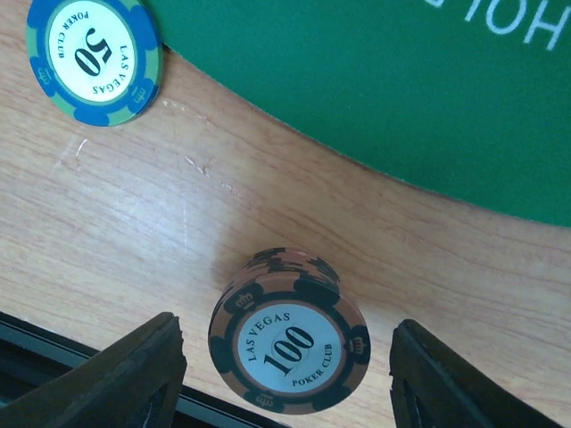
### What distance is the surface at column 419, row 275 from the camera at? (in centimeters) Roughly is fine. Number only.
11

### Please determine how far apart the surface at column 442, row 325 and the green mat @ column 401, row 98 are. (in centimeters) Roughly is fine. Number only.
7

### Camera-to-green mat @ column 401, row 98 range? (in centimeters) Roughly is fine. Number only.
9

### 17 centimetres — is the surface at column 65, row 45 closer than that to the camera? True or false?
true

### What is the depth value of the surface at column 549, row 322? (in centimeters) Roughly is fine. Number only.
11

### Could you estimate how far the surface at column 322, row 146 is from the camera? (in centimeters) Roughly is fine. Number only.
10

